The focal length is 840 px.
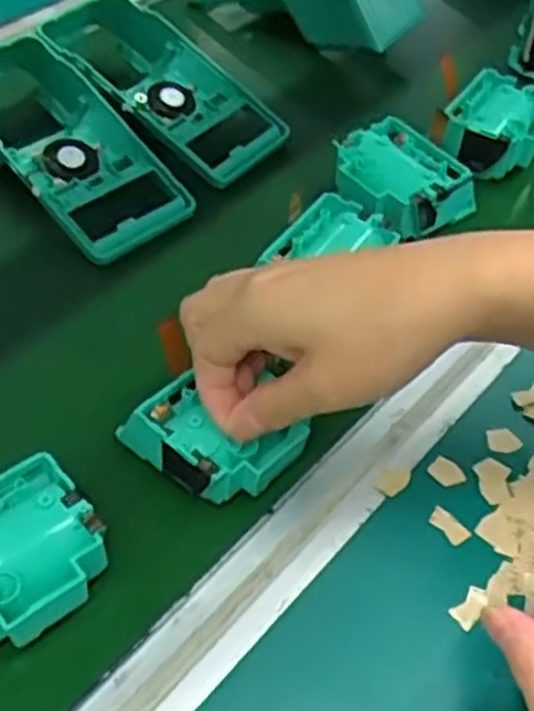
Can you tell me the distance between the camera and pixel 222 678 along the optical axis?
34.6 cm

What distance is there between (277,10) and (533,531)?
47.4cm

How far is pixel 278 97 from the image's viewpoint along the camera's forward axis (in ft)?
2.113

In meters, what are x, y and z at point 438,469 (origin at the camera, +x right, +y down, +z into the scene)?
(0.087, 0.058, 0.421)

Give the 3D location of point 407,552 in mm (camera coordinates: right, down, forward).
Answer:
(67, 94, 392)

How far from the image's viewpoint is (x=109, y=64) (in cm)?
67.3

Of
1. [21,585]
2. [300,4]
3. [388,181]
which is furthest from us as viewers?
[300,4]

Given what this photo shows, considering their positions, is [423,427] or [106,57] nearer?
[423,427]

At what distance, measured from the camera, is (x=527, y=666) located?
27.0 cm

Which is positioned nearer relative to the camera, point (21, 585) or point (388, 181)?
point (21, 585)

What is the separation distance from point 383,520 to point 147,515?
0.379ft

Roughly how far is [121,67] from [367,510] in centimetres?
42.3

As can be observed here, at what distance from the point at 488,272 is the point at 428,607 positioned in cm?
15.5

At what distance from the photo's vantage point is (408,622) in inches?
14.60

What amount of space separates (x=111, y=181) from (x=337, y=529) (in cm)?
27.6

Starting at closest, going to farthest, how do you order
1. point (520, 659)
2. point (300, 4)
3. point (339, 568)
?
point (520, 659)
point (339, 568)
point (300, 4)

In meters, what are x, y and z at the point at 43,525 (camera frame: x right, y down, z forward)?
(-0.094, 0.072, 0.356)

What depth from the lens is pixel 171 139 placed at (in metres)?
0.572

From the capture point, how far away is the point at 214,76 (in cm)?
61.7

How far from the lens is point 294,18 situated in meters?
0.678

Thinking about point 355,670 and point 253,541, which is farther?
point 253,541

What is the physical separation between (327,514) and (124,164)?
0.919ft

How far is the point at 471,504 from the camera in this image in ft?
1.344
